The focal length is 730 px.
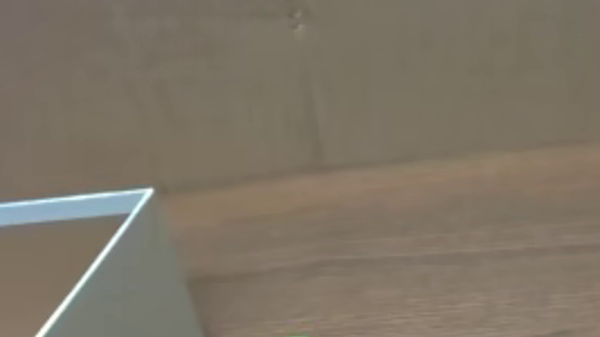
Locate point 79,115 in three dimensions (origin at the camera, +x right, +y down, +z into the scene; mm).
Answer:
(-184, -43, 652)

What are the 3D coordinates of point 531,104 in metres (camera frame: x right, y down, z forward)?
(0.189, -0.052, 0.587)

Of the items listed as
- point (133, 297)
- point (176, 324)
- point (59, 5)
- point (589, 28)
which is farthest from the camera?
point (59, 5)

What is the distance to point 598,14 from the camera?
55.0 centimetres

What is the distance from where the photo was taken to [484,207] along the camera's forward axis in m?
0.528

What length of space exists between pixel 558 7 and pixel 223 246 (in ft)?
1.022

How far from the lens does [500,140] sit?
602mm

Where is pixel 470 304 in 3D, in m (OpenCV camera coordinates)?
(0.102, 0.081, 0.422)

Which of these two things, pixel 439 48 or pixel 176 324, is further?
pixel 439 48

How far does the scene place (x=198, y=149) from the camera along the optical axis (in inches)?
25.54

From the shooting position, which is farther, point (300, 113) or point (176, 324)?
point (300, 113)

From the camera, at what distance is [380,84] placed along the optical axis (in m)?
0.599

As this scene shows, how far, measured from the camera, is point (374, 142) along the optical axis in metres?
0.621

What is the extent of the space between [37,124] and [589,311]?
19.09 inches

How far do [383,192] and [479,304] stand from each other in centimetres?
18.2

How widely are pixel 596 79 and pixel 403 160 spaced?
6.69 inches

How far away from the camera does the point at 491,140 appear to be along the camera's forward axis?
604 mm

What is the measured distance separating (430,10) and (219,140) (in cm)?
20.8

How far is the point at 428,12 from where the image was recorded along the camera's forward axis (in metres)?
0.570

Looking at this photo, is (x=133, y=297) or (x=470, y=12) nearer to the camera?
(x=133, y=297)

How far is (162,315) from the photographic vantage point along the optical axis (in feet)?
1.278

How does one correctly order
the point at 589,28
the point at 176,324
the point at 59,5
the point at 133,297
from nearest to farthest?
the point at 133,297 → the point at 176,324 → the point at 589,28 → the point at 59,5

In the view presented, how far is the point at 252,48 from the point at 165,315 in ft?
0.901
